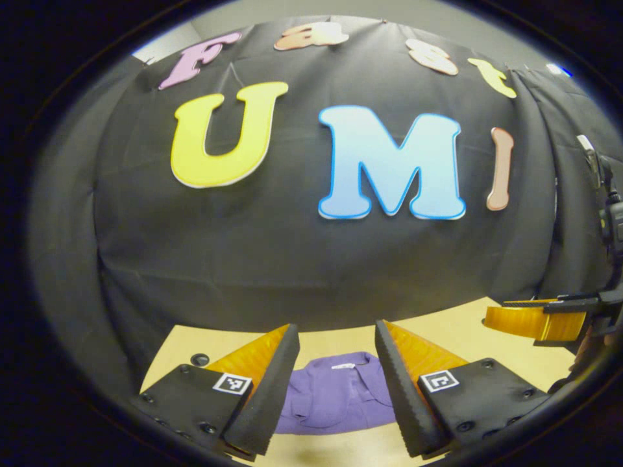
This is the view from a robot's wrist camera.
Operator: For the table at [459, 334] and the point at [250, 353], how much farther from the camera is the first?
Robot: About 0.351 m.
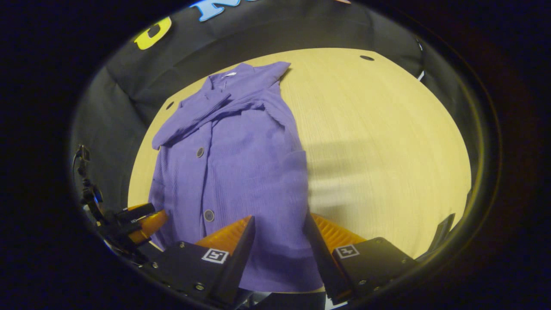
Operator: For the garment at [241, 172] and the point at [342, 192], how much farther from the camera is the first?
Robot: About 0.048 m.
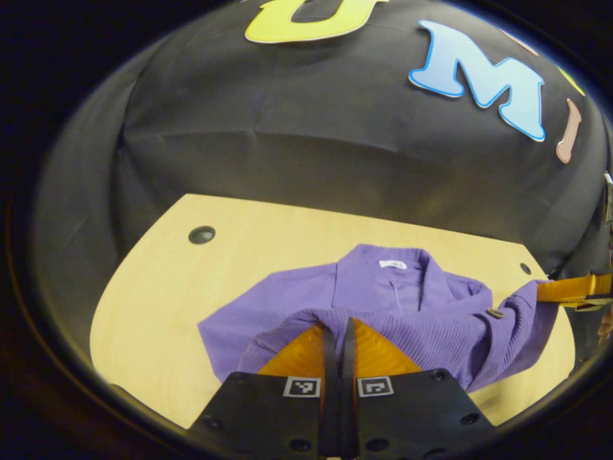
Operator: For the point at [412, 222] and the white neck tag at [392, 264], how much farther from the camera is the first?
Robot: About 0.139 m.
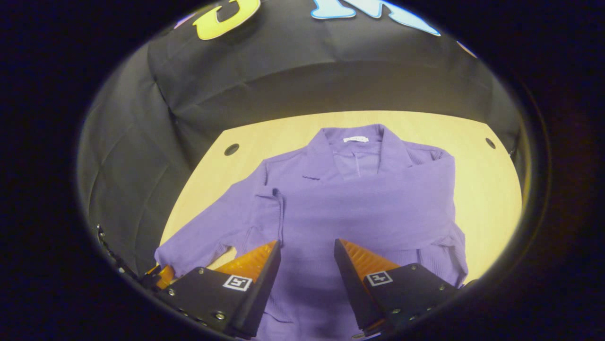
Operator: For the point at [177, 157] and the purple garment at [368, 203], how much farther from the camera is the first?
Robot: About 0.429 m.
